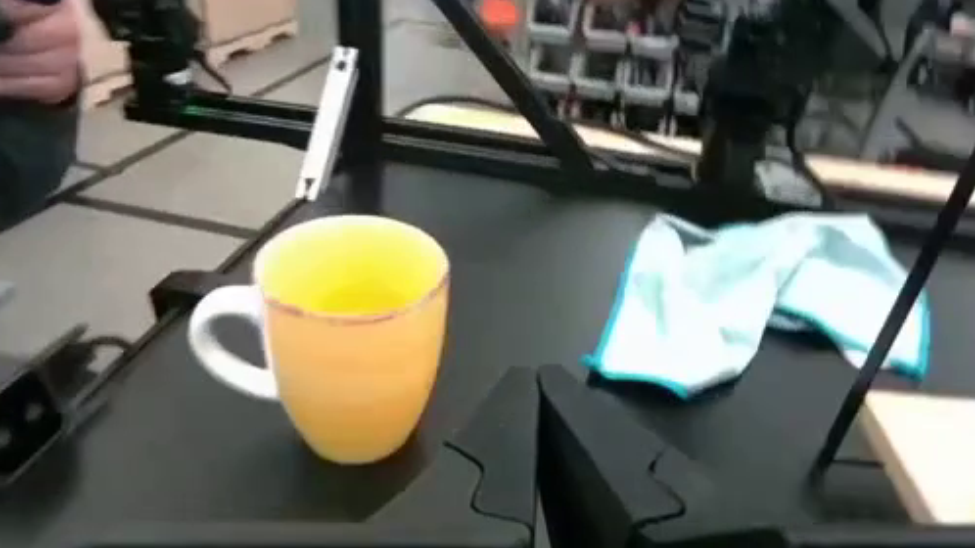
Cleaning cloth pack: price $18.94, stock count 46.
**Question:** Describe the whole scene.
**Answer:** A yellow-orange mug with a white handle stands on a black work surface, with a crumpled light blue cloth to its right. Dark gripper jaws reach in from the bottom edge, and a piece of light wood sits at the lower right. Behind the table are a black metal frame, a tiled floor and shelves of grey bins.

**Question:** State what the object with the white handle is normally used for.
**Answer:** Holding drinks

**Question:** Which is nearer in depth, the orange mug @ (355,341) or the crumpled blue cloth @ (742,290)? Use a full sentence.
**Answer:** Of the orange mug @ (355,341) and the crumpled blue cloth @ (742,290), the lower depth value goes to the orange mug.

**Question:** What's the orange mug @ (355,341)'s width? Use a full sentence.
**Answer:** Measured across, the orange mug @ (355,341) comes to 9.8 cm.

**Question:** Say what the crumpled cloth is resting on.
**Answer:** The crumpled cloth is resting on a black tabletop.

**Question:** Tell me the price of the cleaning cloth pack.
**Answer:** The cleaning cloth pack costs $18.94.

